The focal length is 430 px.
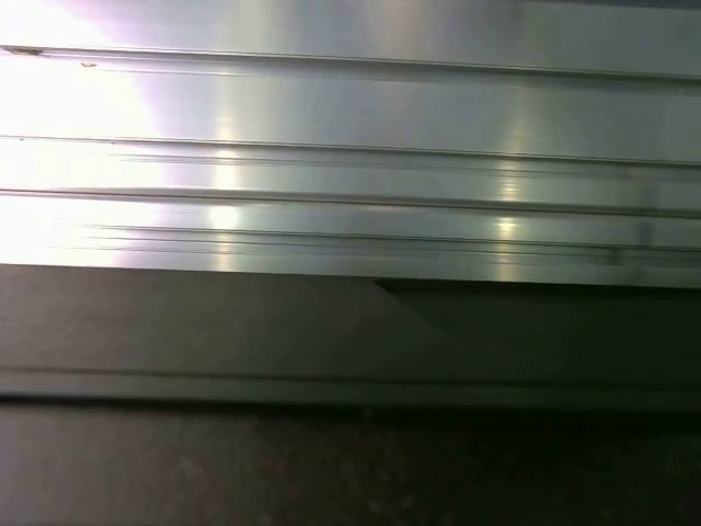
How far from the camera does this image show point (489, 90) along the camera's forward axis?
213 mm

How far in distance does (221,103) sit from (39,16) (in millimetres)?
87

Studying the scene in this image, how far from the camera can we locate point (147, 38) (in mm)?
195

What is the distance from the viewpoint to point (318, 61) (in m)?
0.204

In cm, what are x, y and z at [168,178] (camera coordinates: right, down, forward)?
(-9.6, -4.8, 22.6)

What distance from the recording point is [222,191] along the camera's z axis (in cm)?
23.1

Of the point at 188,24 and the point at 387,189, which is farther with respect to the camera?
the point at 387,189

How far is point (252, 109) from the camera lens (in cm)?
21.2

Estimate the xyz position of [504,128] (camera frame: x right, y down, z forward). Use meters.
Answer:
(0.079, -0.072, 0.220)

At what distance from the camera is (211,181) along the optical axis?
0.228m

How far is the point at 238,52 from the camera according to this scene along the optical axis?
0.195m

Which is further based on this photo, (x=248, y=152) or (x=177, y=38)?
(x=248, y=152)

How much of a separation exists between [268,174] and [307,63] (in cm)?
5.8

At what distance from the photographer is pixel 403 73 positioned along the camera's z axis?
0.209 m

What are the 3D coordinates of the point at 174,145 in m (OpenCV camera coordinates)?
(-0.089, -0.063, 0.219)

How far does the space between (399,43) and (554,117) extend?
8.8cm

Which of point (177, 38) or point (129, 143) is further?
point (129, 143)

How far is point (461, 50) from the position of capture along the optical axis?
0.654 feet

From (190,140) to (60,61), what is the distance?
2.67 inches

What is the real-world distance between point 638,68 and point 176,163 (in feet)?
0.758

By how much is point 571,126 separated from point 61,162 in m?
0.263
